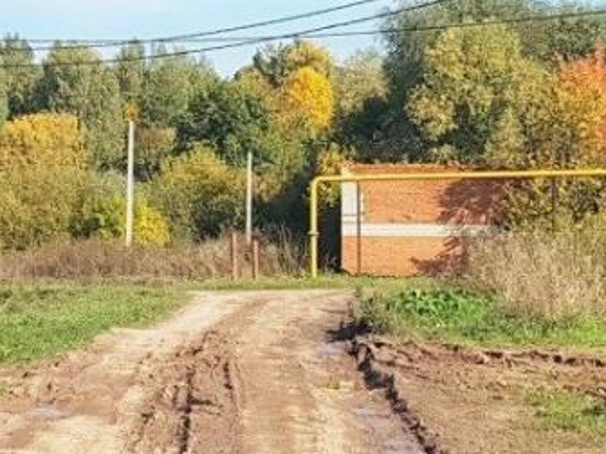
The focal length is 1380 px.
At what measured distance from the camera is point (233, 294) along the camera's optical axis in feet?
95.8

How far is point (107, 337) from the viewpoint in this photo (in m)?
20.3

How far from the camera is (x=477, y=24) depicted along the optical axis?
158 ft

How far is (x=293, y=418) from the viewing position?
13153 mm

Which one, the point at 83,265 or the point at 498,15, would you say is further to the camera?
the point at 498,15

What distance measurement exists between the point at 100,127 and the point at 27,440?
6464 centimetres

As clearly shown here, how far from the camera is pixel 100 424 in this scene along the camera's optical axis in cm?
1306

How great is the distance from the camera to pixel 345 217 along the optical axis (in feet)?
116

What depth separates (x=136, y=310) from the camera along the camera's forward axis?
24.4 metres

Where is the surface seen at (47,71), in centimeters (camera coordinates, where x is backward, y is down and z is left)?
(-7722, -880, 1444)

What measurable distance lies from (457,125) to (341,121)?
11.9 metres

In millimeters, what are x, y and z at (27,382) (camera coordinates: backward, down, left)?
(-15409, 1735, 3062)

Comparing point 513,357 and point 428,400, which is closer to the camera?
point 428,400

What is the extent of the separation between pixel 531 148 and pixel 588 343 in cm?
1826

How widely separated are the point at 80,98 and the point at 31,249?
3227 cm

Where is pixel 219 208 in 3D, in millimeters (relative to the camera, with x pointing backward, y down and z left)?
(-48195, -660, 2926)

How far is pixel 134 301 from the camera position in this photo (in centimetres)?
2693

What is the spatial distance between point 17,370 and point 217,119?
4872 cm

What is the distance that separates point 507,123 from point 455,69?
6.78 metres

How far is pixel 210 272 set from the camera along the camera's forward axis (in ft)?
120

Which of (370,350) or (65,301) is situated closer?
(370,350)

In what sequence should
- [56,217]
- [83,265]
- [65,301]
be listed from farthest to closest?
1. [56,217]
2. [83,265]
3. [65,301]

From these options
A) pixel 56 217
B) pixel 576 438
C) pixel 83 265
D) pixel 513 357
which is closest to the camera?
pixel 576 438
